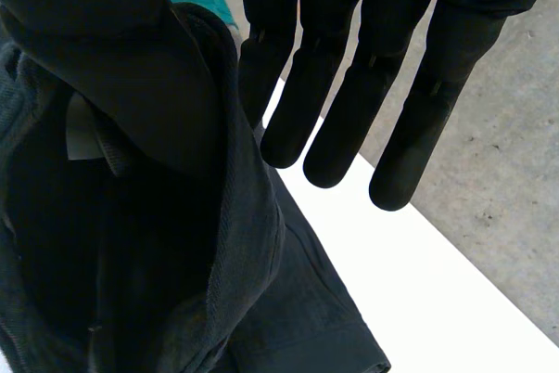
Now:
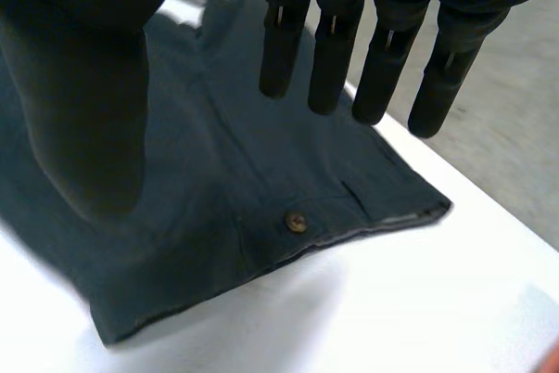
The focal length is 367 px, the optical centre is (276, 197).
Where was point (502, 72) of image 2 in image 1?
[533, 190]
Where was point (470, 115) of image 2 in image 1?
[498, 224]
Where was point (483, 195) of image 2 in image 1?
[508, 303]
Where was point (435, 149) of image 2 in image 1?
[461, 250]
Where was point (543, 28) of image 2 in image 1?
out of view
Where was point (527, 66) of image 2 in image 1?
[557, 188]
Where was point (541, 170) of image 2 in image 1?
out of view
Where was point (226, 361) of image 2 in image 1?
out of view
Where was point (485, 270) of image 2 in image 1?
out of view
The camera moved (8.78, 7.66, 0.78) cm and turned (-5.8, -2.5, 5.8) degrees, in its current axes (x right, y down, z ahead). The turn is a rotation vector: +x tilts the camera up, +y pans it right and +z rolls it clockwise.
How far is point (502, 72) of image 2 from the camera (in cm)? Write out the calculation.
Match in image 1: (533, 190)
Lens distortion: small
Corrected for the turn = (533, 190) rotated by (5.8, 2.5, -5.8) degrees = (557, 124)
Disparity in x = 557 - 502 = 55 px
Pixels from centre = 557 - 276 = 281 px
Depth = (focal length * move right - pixels from centre * move ahead) / disparity = (367 * 8.78 - 281 * 0.78) / 55 = (3222.26 - 219.18) / 55 = 3003.08 / 55 = 54.6 cm
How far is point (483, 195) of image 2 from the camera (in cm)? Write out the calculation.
Match in image 1: (508, 303)
Lens distortion: small
Corrected for the turn = (508, 303) rotated by (5.8, 2.5, -5.8) degrees = (534, 242)
Disparity in x = 534 - 483 = 51 px
Pixels from centre = 534 - 276 = 258 px
Depth = (focal length * move right - pixels from centre * move ahead) / disparity = (367 * 8.78 - 258 * 0.78) / 51 = (3222.26 - 201.24) / 51 = 3021.02 / 51 = 59.2 cm
